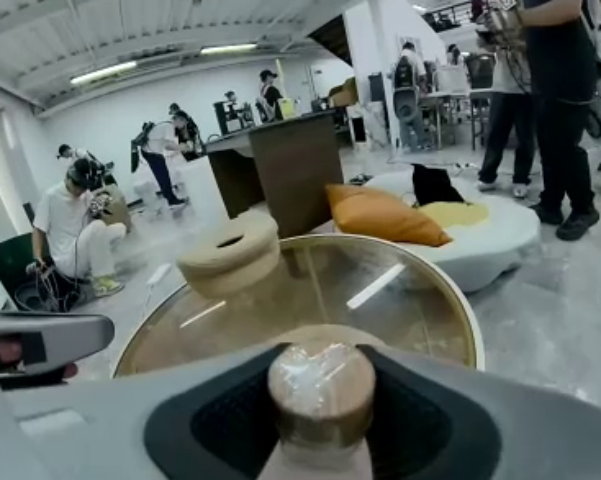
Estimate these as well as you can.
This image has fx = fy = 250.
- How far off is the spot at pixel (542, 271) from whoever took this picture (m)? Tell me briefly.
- Around 0.764 m.
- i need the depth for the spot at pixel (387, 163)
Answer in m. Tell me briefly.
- 2.857 m or so.
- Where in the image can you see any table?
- (447, 302)
